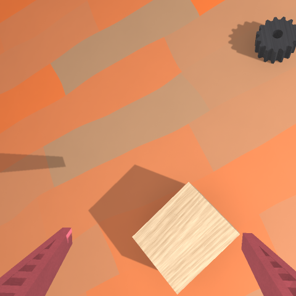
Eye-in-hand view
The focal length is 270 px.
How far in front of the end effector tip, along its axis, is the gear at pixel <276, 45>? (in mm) About 160 millimeters, forward only.
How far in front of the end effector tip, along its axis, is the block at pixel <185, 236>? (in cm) Estimated 7.8 centimeters.
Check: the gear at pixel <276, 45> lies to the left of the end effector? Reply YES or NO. NO
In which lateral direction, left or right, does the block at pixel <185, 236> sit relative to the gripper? Right!
